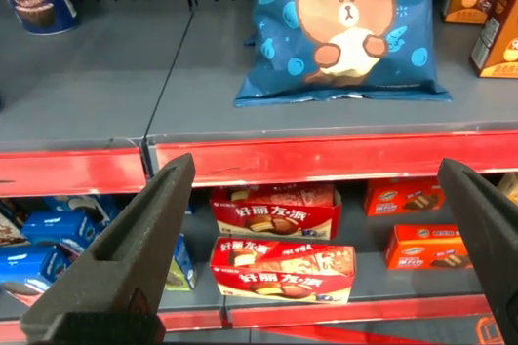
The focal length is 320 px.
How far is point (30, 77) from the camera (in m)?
0.329
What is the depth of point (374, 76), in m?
0.270
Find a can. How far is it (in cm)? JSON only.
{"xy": [47, 16], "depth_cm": 37.8}
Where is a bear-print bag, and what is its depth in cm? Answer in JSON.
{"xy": [341, 48], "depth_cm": 24.9}
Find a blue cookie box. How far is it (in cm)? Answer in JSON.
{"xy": [22, 264], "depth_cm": 47.3}
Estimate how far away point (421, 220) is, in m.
0.669
